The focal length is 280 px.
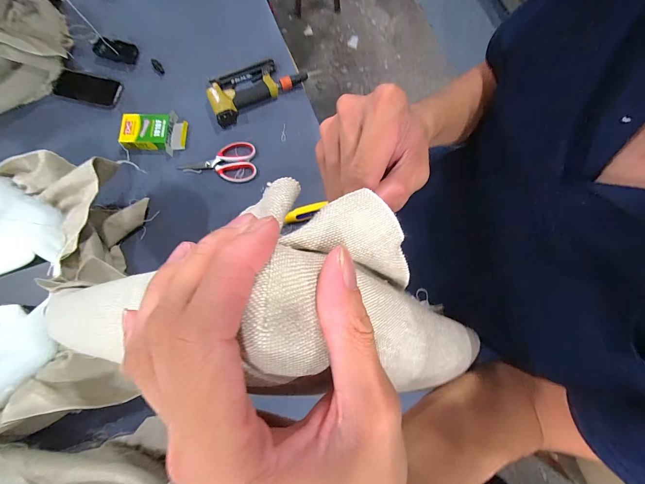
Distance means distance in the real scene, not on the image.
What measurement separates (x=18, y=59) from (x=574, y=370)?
112.5cm

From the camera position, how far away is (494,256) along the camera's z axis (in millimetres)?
280

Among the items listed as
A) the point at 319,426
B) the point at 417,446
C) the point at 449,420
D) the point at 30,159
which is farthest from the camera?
the point at 30,159

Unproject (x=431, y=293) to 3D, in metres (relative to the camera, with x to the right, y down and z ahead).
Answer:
(0.135, 0.063, 0.351)

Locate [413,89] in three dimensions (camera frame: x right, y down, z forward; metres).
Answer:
(0.556, -0.929, 1.735)

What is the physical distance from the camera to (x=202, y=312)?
0.267 ft

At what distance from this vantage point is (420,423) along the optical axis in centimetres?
18.5

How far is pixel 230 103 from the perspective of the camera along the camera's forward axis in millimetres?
703

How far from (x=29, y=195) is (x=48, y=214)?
7.9cm

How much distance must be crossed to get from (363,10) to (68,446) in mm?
2204

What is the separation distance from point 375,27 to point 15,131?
176.7 centimetres

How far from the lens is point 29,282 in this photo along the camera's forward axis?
1.633ft

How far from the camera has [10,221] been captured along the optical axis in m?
0.476

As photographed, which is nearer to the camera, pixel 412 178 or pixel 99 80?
pixel 412 178

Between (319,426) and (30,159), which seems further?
(30,159)

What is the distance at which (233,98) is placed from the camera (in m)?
0.711

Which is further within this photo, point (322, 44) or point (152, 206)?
point (322, 44)

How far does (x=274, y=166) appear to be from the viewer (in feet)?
2.330

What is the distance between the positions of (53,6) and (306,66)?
1257 millimetres

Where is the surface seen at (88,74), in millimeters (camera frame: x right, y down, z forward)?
(-609, -435, 740)

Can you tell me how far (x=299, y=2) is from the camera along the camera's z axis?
5.555 ft

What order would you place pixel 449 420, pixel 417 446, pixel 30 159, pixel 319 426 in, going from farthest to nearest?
pixel 30 159, pixel 449 420, pixel 417 446, pixel 319 426

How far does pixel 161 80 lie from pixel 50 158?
1.249 ft
